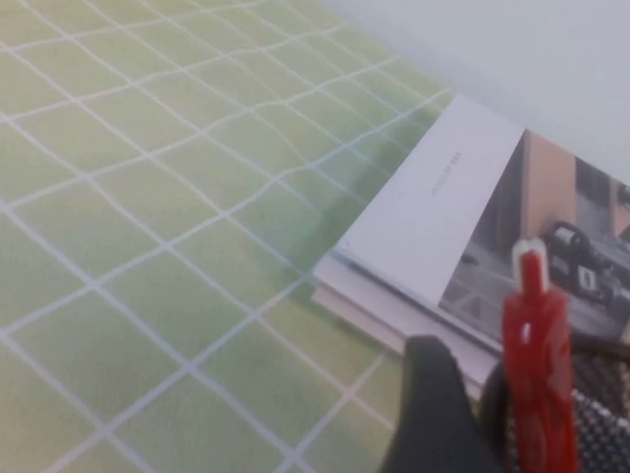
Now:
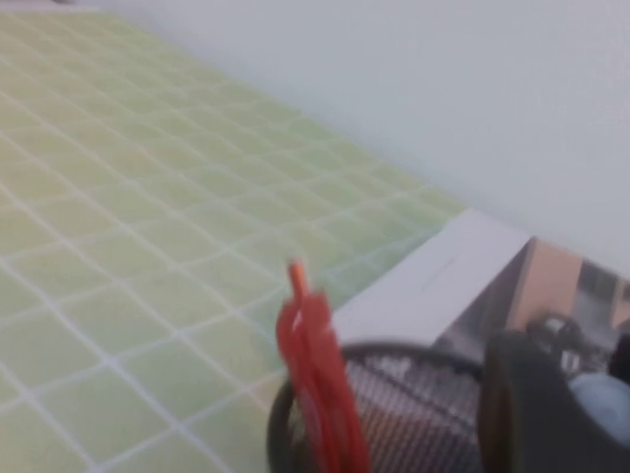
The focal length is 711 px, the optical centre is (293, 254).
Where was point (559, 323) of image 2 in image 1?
[569, 233]
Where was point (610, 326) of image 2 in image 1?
[613, 235]
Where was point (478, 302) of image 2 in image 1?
[490, 209]
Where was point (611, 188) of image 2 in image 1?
[599, 76]
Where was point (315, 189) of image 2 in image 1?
[282, 57]
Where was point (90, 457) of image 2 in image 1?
[94, 413]
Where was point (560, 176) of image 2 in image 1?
[546, 58]
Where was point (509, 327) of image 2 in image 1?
[525, 242]
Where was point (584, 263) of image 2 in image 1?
[577, 161]
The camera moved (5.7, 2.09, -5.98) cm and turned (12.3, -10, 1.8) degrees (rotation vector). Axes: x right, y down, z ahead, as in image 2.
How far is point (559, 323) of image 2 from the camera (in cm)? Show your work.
Same point in image 1: (569, 233)
Lens distortion: small
Without the rotation = (569, 233) rotated by (-12.3, 10, -1.8) degrees = (732, 381)
Disparity in x = 732 - 559 = 173 px
Pixels from centre = 732 - 293 = 439 px
Depth = (focal length * move right - pixels from centre * move ahead) / disparity = (711 * 5.7 - 439 * (-5.98)) / 173 = (4052.7 - (-2625.22)) / 173 = 6677.92 / 173 = 38.6 cm
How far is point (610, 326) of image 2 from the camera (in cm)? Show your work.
Same point in image 1: (613, 235)
Lens distortion: small
Without the rotation = (613, 235) rotated by (-12.3, 10, -1.8) degrees = (786, 382)
Disparity in x = 786 - 610 = 176 px
Pixels from centre = 786 - 293 = 493 px
Depth = (focal length * move right - pixels from centre * move ahead) / disparity = (711 * 5.7 - 493 * (-5.98)) / 176 = (4052.7 - (-2948.14)) / 176 = 7000.84 / 176 = 39.8 cm
